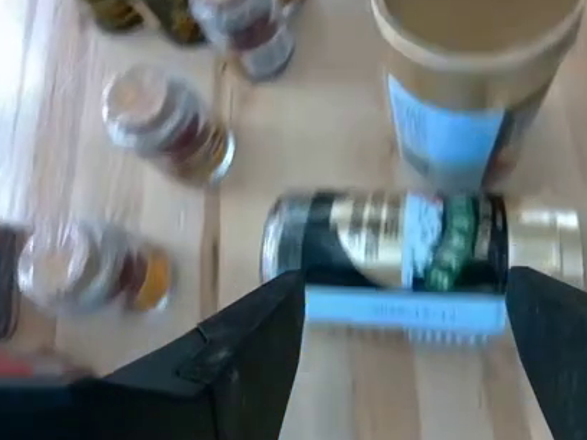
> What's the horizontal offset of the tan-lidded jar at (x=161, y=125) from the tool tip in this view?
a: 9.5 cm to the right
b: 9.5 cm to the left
b
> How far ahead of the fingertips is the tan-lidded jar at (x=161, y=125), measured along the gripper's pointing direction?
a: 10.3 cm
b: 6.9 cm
a
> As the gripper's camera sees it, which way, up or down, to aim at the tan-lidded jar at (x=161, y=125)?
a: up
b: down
a
